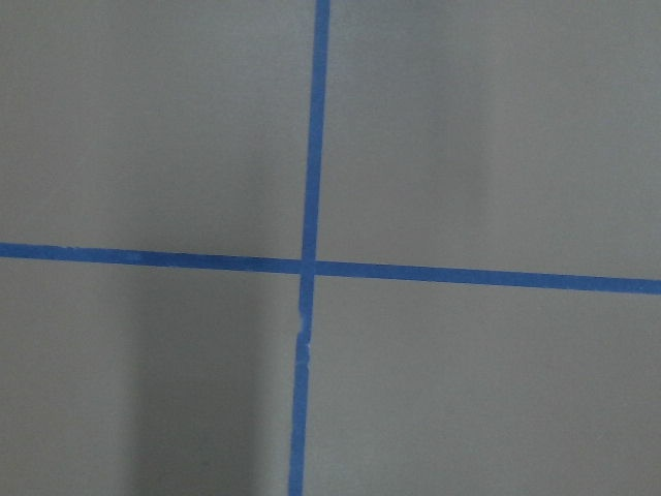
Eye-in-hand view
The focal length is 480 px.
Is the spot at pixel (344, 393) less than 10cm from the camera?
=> no
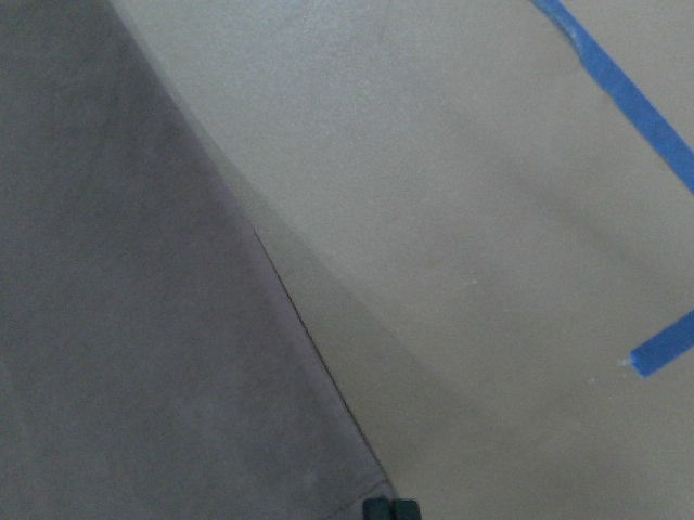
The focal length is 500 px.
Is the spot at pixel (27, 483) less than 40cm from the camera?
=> yes
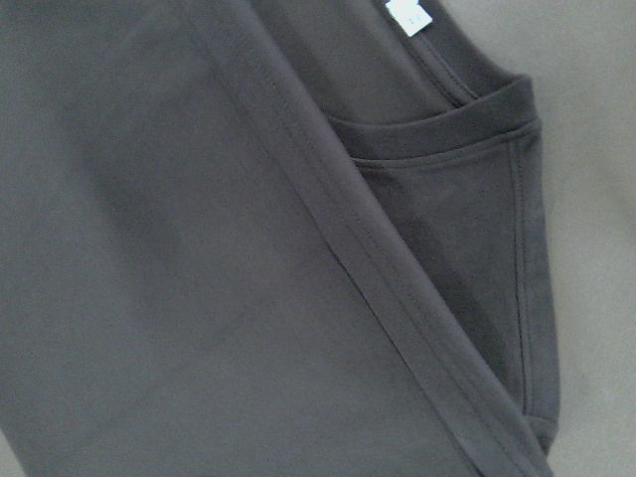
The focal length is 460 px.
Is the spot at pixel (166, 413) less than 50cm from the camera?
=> yes
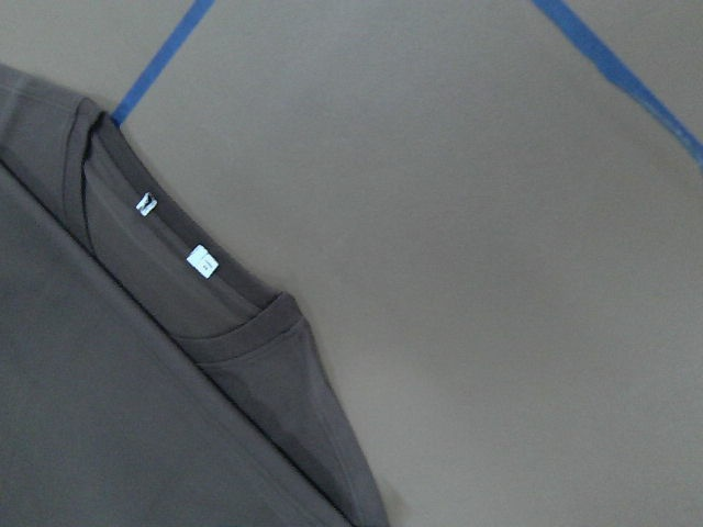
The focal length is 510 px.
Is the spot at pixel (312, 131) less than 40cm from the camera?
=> yes
